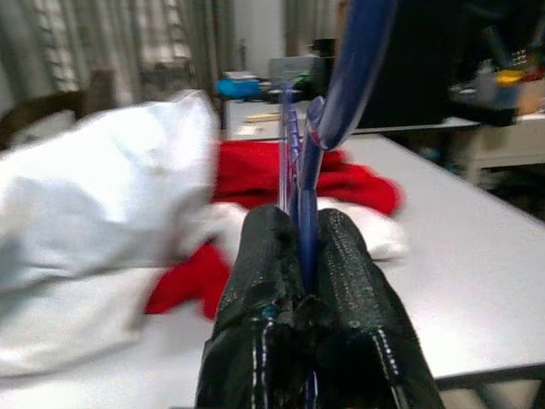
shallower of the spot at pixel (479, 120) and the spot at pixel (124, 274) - the spot at pixel (124, 274)
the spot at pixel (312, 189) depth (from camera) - 8.1 centimeters
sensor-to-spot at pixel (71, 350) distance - 27.3 centimeters
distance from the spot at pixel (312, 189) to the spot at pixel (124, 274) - 27.7 centimeters
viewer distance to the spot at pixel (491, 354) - 26.7 centimeters
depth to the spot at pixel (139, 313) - 30.9 centimeters
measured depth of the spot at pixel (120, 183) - 29.0 centimeters
